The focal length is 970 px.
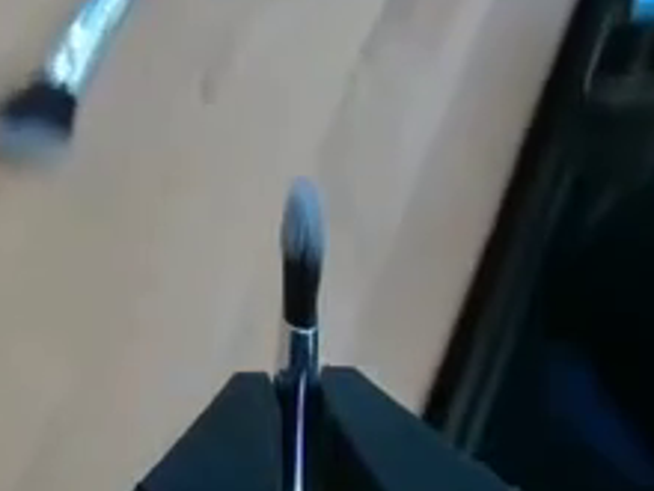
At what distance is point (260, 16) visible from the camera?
0.34 metres

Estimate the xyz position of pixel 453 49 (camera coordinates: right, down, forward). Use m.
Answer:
(0.050, -0.081, 0.411)

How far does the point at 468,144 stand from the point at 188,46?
0.463 ft

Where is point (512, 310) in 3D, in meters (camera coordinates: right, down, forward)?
(0.075, 0.027, 0.416)

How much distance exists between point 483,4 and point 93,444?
25.0cm

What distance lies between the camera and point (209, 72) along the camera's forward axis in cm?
32.9

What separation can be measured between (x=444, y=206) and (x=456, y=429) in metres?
0.09

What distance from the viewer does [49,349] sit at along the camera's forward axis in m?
0.29

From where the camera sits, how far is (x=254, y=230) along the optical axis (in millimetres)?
340

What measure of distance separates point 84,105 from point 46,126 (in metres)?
0.02

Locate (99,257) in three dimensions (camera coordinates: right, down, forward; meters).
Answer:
(-0.073, 0.004, 0.299)

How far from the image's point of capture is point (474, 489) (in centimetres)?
7.6

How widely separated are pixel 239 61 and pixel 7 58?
0.286 ft

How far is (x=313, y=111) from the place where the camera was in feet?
1.18

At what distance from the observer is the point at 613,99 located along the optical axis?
0.43 meters

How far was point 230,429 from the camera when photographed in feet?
0.28

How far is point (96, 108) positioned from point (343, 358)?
13.4cm

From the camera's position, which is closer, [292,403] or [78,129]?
[292,403]

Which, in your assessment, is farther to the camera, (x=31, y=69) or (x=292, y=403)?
(x=31, y=69)

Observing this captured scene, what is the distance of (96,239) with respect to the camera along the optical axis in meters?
0.30
